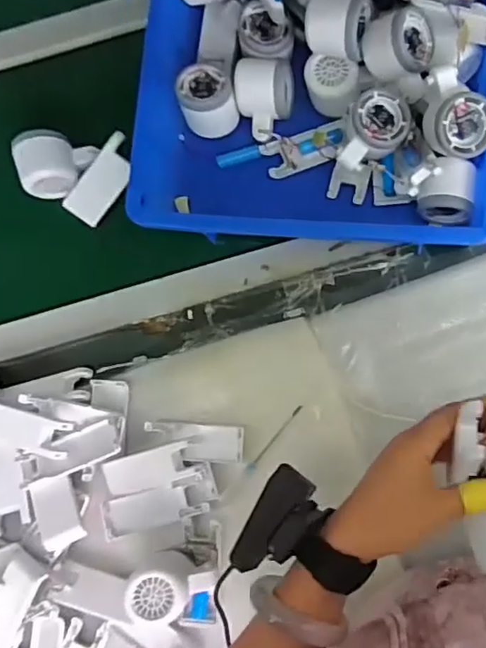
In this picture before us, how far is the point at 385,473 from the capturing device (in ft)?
1.216

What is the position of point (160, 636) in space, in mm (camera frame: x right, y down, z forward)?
(-72, 314, 575)

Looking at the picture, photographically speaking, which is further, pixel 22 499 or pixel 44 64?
pixel 44 64

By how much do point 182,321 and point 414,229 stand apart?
0.269 metres

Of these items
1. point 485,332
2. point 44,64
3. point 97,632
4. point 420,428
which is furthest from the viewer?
point 44,64

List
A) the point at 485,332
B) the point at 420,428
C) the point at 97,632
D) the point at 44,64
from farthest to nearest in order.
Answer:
the point at 44,64 > the point at 97,632 > the point at 485,332 > the point at 420,428

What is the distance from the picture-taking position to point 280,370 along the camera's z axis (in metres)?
0.583

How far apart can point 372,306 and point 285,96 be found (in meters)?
0.245

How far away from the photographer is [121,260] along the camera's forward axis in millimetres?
799

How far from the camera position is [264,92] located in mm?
597

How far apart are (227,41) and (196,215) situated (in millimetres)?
191

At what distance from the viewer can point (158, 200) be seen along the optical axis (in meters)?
0.612

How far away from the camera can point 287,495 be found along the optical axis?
0.381 meters

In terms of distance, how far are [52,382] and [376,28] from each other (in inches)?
19.38

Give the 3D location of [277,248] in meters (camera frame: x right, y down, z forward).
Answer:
(0.047, -0.080, 0.613)

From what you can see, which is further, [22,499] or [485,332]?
[22,499]

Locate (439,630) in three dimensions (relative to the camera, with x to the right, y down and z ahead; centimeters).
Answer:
(11.7, 18.1, 30.0)

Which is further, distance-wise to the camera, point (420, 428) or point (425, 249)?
point (425, 249)

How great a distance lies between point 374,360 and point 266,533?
248mm

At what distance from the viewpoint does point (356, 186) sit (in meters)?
0.587

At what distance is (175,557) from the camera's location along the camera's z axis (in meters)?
0.579

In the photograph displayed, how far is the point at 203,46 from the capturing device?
2.090 ft

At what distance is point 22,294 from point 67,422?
0.686ft
